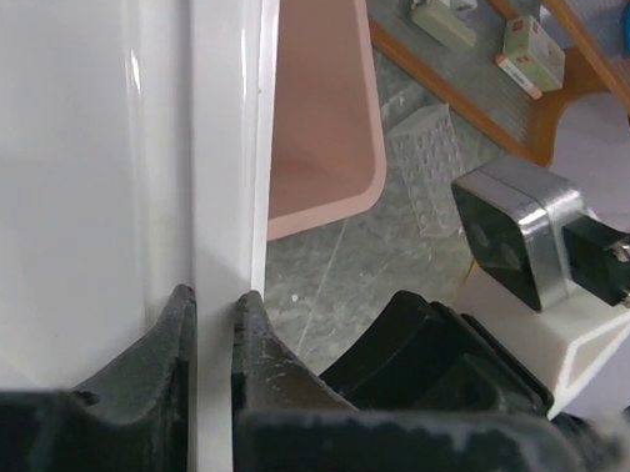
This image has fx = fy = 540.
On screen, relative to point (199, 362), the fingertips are higher.
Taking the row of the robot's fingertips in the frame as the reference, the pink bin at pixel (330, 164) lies above it.
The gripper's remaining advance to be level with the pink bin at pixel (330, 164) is 19.3 cm.
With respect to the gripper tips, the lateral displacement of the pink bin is 6.3 cm to the right.
